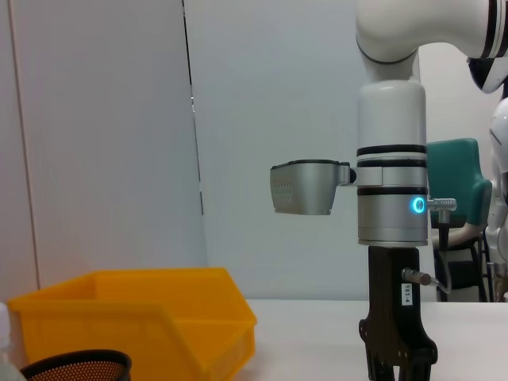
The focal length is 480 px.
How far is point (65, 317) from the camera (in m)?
0.474
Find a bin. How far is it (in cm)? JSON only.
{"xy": [136, 318], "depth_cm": 44.3}
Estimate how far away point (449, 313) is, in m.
0.704
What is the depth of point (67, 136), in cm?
59.0
